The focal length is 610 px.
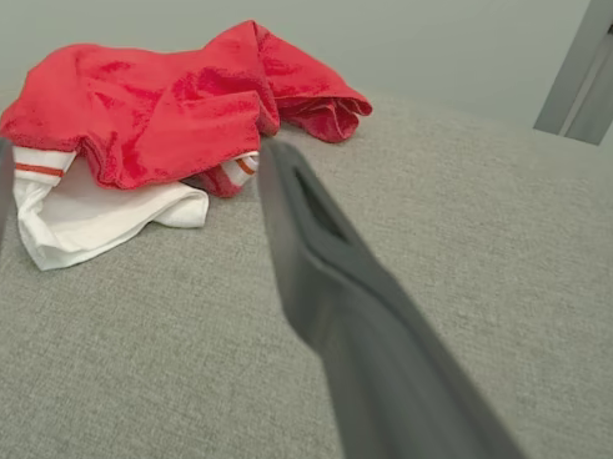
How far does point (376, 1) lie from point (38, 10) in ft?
1.652

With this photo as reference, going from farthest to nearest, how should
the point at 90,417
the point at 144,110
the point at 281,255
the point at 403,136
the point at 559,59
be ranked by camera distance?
the point at 559,59 → the point at 403,136 → the point at 144,110 → the point at 90,417 → the point at 281,255

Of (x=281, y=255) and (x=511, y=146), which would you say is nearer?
(x=281, y=255)

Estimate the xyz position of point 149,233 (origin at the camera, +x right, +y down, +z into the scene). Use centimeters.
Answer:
(-7.9, 0.4, 31.3)

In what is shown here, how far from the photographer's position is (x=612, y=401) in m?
0.313

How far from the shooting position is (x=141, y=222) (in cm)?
30.8

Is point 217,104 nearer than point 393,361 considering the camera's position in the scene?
No

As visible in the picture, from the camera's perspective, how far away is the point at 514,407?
29.6 centimetres

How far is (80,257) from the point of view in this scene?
28.6 centimetres

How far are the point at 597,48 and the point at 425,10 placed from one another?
19.9 cm

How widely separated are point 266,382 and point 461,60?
68.1 cm

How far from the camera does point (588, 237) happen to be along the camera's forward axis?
1.356 ft

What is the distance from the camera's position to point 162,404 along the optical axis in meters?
0.248

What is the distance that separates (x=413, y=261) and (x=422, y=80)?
57.0cm

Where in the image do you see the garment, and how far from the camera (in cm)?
[166,116], 34.0 cm

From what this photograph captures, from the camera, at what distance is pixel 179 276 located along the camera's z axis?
297mm

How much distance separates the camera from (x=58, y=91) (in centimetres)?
29.4

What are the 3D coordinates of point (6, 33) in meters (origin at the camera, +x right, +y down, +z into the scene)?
(-0.474, -0.316, 0.886)
